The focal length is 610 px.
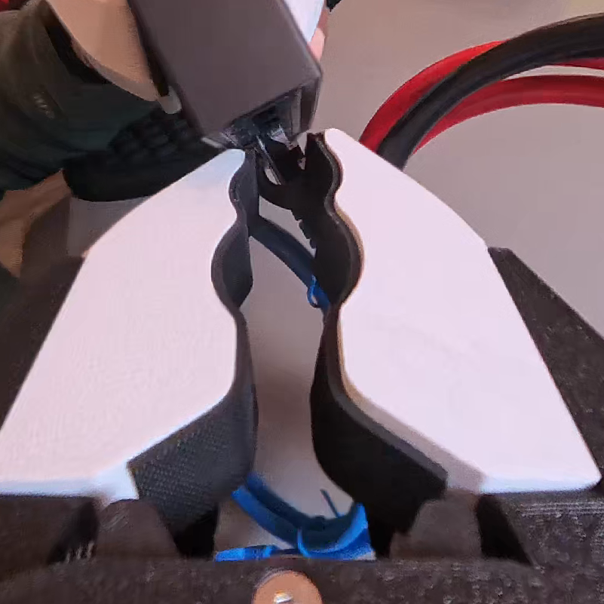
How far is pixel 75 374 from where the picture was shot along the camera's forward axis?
0.253ft

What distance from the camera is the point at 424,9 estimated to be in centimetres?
37.3

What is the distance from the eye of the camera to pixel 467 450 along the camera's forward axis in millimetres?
71

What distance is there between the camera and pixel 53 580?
57mm
